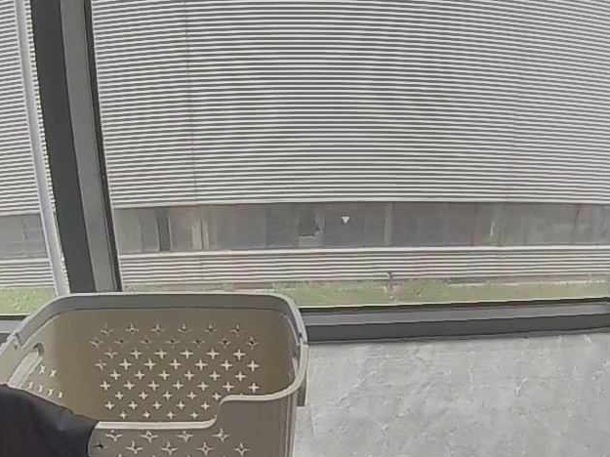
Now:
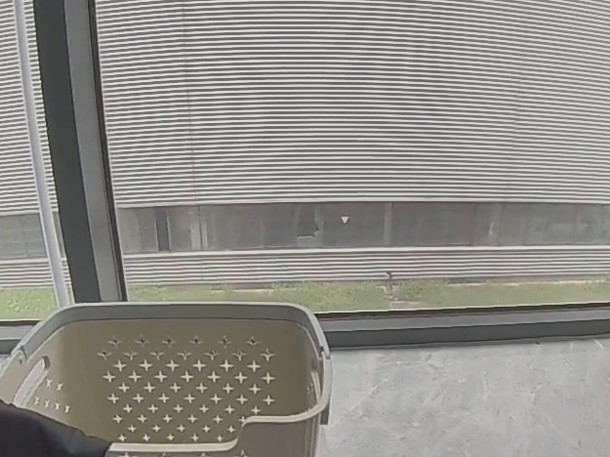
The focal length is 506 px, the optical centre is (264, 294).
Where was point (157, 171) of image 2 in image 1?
[159, 172]
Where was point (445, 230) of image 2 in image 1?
[433, 227]
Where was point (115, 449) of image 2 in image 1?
[102, 427]
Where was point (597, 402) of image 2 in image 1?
[582, 395]
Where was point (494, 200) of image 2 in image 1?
[481, 197]
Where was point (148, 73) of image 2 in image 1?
[151, 74]
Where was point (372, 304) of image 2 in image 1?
[368, 301]
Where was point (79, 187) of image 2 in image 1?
[75, 186]
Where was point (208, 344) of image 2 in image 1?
[195, 332]
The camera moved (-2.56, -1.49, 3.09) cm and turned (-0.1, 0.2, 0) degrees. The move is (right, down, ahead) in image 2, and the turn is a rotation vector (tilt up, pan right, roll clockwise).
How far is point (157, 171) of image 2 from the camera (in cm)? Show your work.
In image 1: (159, 172)
Lens distortion: small
With the camera's turn undone = (159, 172) rotated by (0.1, -0.2, 0) degrees = (157, 171)
Disparity in x = 157 - 157 = 0 px, too small to triangulate
Depth by eye: about 114.7 cm
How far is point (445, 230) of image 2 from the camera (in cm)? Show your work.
In image 1: (433, 227)
Lens distortion: too large to triangulate
Depth by eye: about 122.8 cm
